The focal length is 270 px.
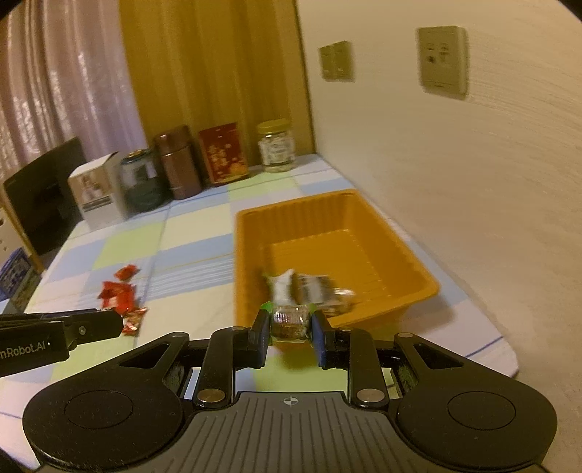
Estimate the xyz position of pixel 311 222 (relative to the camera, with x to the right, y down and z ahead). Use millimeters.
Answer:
(38, -50, 468)

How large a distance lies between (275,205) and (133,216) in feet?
1.589

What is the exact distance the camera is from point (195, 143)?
70.7 cm

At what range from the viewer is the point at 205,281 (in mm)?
426

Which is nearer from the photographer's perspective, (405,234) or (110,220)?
(405,234)

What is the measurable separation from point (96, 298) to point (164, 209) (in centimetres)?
33.5

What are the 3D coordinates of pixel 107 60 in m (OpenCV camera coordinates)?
(-1.062, -1.121, 1.024)

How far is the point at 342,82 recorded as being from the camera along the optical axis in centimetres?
51.1

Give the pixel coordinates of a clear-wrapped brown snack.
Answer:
(290, 320)

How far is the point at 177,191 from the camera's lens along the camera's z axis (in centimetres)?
70.4

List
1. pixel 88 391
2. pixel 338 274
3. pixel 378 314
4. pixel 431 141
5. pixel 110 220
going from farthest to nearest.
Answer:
pixel 110 220, pixel 338 274, pixel 431 141, pixel 378 314, pixel 88 391

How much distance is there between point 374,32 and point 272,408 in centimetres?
50.0

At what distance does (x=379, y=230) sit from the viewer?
368mm

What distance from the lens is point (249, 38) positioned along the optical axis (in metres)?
0.590

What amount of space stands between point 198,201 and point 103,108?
4.065 feet

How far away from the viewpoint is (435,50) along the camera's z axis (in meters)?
0.226

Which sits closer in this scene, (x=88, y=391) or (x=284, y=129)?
(x=88, y=391)

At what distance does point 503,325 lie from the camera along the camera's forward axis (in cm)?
25.1
